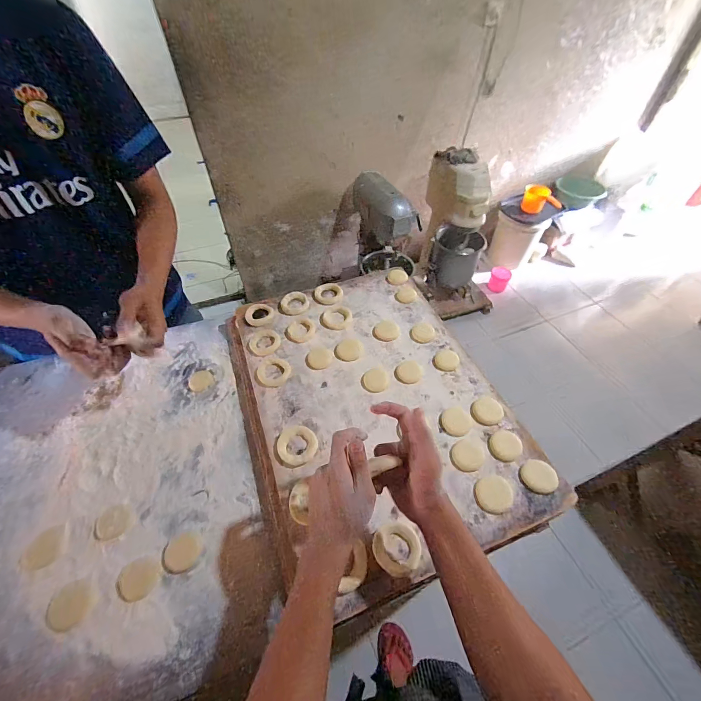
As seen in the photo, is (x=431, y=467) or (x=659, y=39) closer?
(x=431, y=467)

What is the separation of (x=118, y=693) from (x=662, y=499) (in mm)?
1471

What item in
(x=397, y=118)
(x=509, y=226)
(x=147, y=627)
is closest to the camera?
(x=147, y=627)

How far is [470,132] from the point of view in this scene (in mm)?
1701

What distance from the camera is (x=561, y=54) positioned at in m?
1.627

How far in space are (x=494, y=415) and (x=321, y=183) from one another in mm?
1614

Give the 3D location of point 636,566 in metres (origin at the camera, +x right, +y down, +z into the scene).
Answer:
(1.015, 0.768, 1.204)

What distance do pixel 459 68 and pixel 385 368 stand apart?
163.0cm

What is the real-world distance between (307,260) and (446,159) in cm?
90.5

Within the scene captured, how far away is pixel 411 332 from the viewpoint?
0.715m

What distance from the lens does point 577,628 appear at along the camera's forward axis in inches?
51.20

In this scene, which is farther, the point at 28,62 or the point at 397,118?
the point at 397,118

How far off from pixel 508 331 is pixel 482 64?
1.360 metres

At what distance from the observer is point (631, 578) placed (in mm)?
1226

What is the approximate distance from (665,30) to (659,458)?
2164 millimetres

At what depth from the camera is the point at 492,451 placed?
55.8 cm

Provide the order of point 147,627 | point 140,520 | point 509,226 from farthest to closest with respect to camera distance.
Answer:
point 509,226 → point 140,520 → point 147,627

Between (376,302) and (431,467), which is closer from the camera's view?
(431,467)

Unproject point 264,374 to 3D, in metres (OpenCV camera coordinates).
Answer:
(-0.165, 0.045, 0.648)

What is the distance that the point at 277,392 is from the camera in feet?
2.051

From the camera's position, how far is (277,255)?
1.925 meters

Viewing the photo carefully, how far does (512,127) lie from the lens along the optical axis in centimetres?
179.4

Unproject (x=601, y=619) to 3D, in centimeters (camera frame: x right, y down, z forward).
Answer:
(94.6, 101.4, 127.8)
